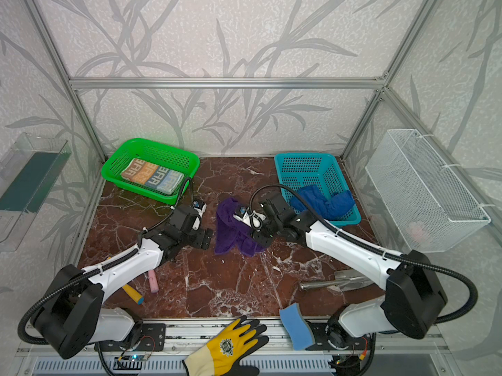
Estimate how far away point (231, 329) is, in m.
0.758
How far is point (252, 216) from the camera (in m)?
0.740
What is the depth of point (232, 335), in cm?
74.6
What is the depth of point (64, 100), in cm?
96.9
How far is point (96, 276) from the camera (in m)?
0.461
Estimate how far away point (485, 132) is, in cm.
63.9
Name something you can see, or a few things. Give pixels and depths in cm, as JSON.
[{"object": "blue sponge", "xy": [299, 331], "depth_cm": 72.7}, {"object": "white wire basket", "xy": [433, 202], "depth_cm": 63.4}, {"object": "yellow black work glove", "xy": [222, 357], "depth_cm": 69.9}]
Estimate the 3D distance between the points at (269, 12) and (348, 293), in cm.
95.3
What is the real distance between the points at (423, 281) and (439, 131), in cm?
54.3
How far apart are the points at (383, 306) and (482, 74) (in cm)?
65.4
